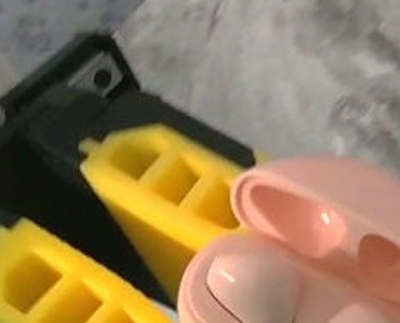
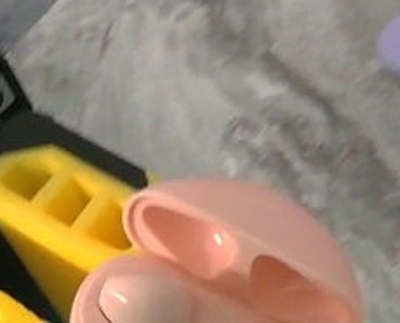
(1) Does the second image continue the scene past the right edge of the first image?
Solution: yes
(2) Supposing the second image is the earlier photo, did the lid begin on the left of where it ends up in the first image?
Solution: yes
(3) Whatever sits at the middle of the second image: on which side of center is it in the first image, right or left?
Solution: right
